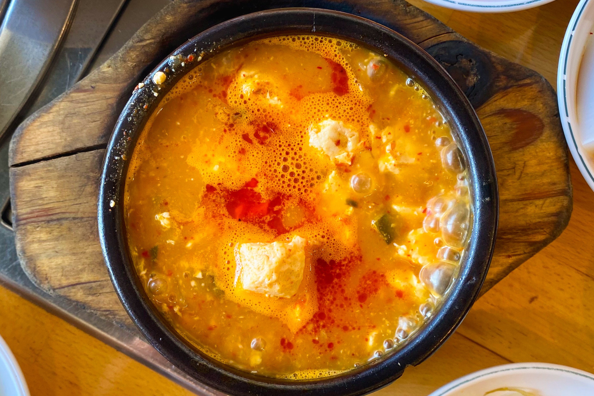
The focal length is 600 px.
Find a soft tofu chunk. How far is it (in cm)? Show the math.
Pixel: (271, 267)
Edge pixels: (236, 269), (304, 264)
Span in the image = √((304 - 236)² + (269 - 264)²) = 68 px
Actual span ≈ 2.7 cm
Depth = focal length × actual span / span in the image = 600 × 2.7 / 68 = 23.8 cm
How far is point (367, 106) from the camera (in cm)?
23.8
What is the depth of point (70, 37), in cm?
28.1
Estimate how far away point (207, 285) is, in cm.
23.9
